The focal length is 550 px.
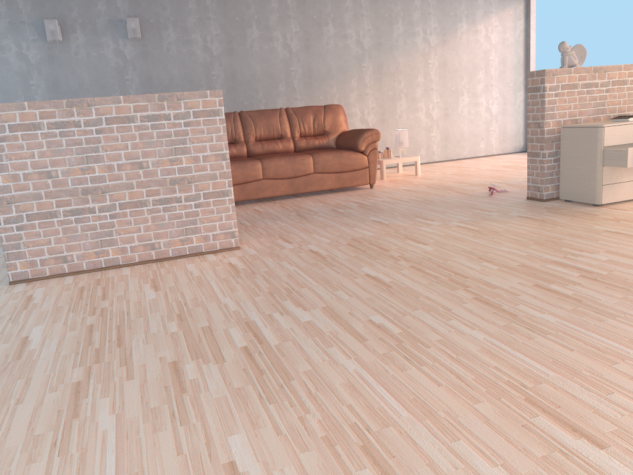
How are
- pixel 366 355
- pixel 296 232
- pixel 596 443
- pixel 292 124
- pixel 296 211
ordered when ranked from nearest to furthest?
pixel 596 443 < pixel 366 355 < pixel 296 232 < pixel 296 211 < pixel 292 124

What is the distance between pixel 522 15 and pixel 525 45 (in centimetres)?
44

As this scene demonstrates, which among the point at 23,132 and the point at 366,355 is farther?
the point at 23,132

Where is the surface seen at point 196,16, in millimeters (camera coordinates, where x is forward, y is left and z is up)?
(6800, 1484, 2741)

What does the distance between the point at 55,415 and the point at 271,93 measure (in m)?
6.09

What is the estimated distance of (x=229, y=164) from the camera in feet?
11.9

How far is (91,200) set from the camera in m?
3.37

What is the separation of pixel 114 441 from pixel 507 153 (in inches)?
324

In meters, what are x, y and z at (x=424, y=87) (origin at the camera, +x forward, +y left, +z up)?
(8.02, -1.59, 2.19)

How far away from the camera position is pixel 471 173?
6728 mm

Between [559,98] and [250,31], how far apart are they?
414cm

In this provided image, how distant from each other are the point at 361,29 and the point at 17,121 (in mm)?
5425

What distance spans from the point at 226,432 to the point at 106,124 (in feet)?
7.86

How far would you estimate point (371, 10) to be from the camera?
24.7 feet

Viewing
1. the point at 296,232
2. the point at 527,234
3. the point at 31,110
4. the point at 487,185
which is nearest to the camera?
the point at 31,110

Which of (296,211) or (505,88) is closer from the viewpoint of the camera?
(296,211)

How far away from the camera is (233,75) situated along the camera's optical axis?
708 centimetres

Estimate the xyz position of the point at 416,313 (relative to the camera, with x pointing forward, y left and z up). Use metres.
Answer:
(2.32, -0.42, -0.32)

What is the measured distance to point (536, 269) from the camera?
110 inches

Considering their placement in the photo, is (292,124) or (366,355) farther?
(292,124)

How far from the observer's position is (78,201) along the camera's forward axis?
335 cm

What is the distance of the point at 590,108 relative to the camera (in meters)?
4.53

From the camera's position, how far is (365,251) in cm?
341
